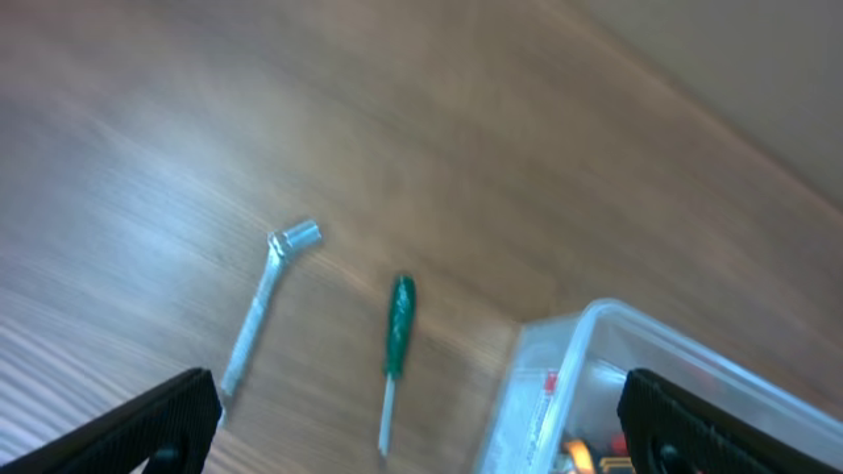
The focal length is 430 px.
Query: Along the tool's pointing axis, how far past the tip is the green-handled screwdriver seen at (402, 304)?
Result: The green-handled screwdriver seen at (402, 304) is 197 millimeters ahead.
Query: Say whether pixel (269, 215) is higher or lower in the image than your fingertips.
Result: Pixel (269, 215) is higher in the image.
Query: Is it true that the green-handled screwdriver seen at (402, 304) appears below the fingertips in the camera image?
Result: No.
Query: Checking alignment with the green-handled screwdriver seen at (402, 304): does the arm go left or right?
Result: Pretty sure it's left.
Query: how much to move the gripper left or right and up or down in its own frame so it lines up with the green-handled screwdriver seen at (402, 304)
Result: Aligning the claw with the green-handled screwdriver seen at (402, 304) in the gripper's frame takes 14 millimeters left and 114 millimeters down.
